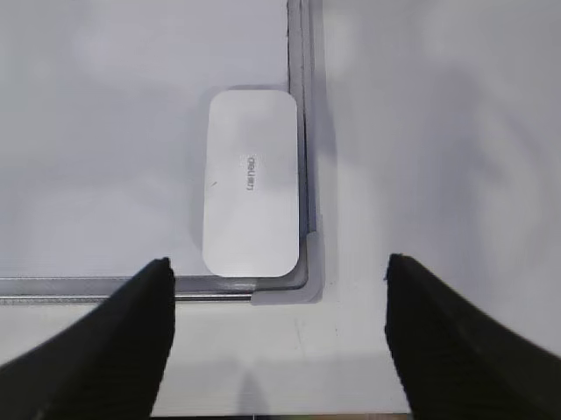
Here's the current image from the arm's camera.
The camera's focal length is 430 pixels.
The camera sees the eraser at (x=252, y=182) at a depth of 11.3 in.
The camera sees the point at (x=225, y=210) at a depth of 11.2 in.
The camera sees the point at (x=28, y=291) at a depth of 11.5 in.
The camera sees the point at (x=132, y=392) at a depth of 3.6 in.
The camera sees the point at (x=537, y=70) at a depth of 13.8 in.
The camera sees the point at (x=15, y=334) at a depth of 11.4 in.
